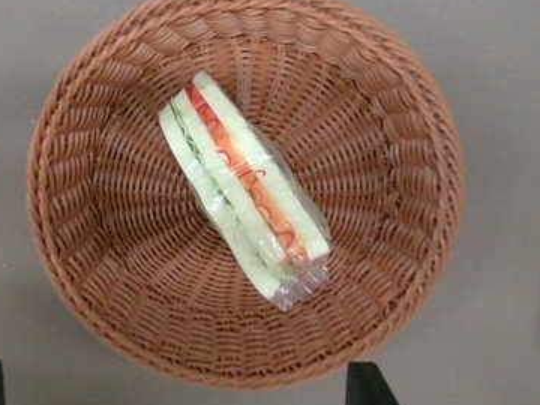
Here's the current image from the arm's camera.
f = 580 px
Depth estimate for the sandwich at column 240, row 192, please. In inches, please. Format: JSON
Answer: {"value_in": 13.6}
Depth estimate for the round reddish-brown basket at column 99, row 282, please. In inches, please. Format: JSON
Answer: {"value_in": 17.1}
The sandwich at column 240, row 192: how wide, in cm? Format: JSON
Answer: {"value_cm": 5.6}
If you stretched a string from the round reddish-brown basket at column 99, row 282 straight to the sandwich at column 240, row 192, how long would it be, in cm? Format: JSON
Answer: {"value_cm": 15.2}
